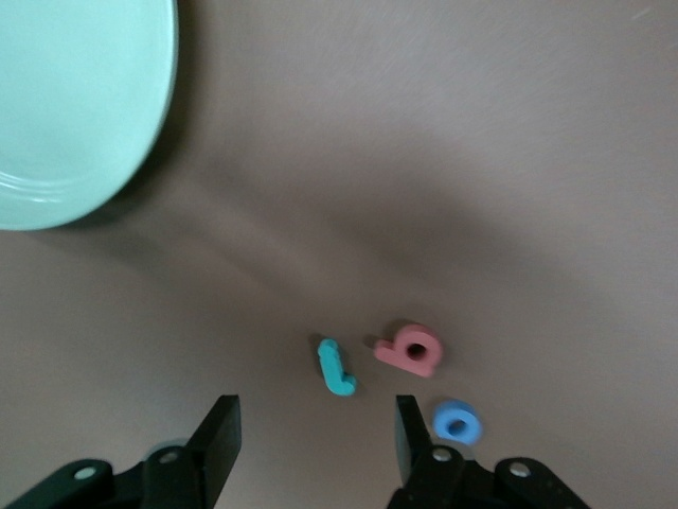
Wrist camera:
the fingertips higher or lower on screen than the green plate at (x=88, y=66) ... lower
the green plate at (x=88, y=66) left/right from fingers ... left: 11 centimetres
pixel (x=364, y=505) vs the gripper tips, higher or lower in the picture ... lower
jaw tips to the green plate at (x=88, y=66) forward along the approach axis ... 4 centimetres
